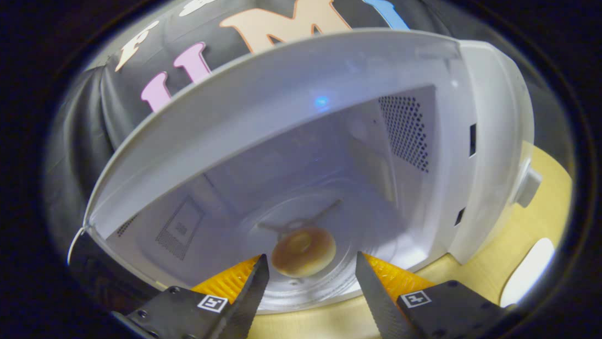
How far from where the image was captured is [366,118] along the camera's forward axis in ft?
0.524

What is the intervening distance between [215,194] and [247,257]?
0.174 metres

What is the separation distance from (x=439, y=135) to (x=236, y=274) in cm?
16.1

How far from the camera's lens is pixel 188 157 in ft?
0.194

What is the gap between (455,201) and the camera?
92 millimetres

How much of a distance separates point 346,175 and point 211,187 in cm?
27.5

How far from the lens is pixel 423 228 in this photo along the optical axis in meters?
0.126

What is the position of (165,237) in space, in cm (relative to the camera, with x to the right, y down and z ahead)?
(-18.0, 9.4, 16.1)

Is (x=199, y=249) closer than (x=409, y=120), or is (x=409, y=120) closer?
(x=409, y=120)

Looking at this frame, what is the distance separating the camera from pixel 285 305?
137 millimetres

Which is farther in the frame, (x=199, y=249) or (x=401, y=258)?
(x=199, y=249)

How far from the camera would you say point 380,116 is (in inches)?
5.19

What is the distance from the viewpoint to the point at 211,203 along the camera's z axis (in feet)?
1.046

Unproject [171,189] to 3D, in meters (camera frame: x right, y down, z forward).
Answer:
(-0.060, 0.008, 0.064)

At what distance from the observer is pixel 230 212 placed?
0.337 m

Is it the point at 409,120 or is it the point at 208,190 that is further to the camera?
the point at 208,190

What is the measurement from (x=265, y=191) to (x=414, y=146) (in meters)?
0.304

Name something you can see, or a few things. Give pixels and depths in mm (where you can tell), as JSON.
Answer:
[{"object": "pale wooden worktop", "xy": [474, 278]}, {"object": "round sugar-dusted doughnut", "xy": [303, 252], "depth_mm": 178}, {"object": "clear glass turntable", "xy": [341, 212]}, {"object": "round white knob", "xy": [529, 186]}, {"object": "white microwave oven", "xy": [485, 146]}]
